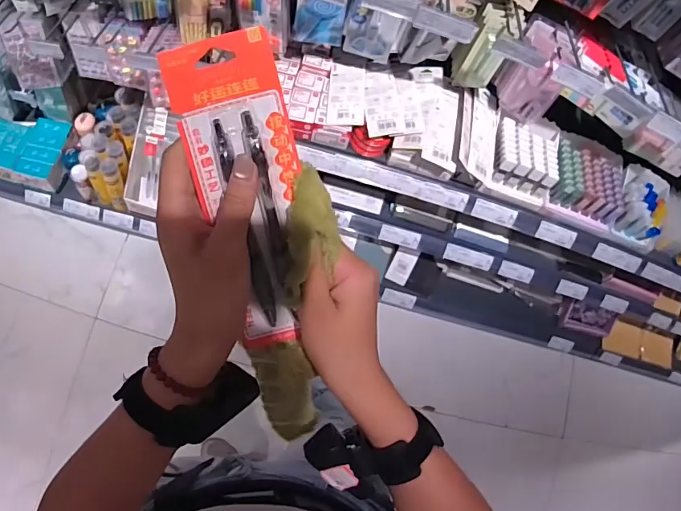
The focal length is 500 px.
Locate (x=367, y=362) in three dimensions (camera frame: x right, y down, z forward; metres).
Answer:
(0.019, 0.071, 0.328)

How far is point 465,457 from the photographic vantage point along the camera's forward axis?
1440 millimetres

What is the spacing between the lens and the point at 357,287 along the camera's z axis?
319mm

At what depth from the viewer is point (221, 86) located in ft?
0.907

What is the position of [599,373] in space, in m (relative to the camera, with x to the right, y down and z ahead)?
(0.914, 0.395, 1.506)

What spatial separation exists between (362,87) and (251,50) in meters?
0.647

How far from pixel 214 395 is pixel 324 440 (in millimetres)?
97

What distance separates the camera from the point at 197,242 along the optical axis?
0.913 ft

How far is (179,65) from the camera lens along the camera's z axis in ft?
0.868

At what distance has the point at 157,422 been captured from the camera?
0.288m

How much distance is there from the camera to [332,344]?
1.043ft

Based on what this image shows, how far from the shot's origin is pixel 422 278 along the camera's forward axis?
1.388 metres

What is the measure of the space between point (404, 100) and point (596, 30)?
0.402m

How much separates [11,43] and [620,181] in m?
1.378

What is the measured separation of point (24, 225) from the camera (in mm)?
1389

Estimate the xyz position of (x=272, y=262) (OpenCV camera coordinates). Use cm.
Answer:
(-4.4, 0.5, 31.9)
